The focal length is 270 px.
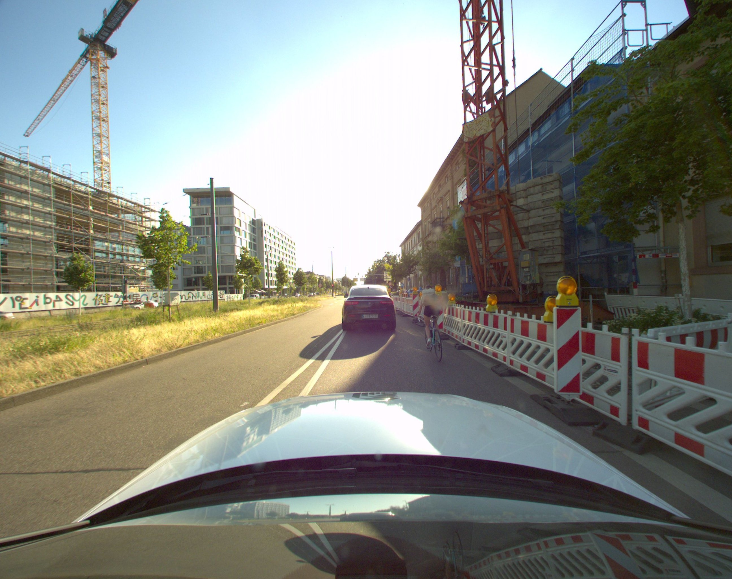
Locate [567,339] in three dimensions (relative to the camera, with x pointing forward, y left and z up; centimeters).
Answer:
(335, -240, -63)

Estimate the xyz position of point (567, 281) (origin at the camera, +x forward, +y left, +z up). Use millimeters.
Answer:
(11056, -7940, 256)

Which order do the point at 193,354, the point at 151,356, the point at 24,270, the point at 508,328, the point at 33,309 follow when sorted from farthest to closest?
the point at 24,270 > the point at 33,309 > the point at 193,354 > the point at 151,356 > the point at 508,328

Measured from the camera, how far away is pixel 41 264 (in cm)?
3890

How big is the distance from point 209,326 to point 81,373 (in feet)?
18.7

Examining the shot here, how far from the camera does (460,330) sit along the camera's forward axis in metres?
7.12

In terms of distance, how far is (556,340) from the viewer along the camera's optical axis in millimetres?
3355

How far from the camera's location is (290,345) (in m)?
7.69

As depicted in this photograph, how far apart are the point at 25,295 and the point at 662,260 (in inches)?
2127

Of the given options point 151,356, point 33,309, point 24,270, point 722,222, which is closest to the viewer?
point 151,356

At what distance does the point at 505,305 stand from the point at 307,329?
7.13 meters

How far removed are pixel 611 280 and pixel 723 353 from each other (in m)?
11.6

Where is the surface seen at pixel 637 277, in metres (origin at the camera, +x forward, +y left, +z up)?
(8.19, -7.97, 0.32)

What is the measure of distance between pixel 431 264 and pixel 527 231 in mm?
16327

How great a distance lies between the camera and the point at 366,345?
25.0ft

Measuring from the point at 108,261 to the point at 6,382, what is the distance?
61.6 metres

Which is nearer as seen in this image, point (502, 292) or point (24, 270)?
point (502, 292)

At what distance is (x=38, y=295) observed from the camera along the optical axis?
3261 centimetres

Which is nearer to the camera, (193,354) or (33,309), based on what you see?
(193,354)

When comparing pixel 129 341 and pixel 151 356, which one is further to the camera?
pixel 129 341

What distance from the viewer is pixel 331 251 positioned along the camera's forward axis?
6752 cm

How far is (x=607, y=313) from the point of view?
305 inches

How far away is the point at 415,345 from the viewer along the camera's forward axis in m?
7.37
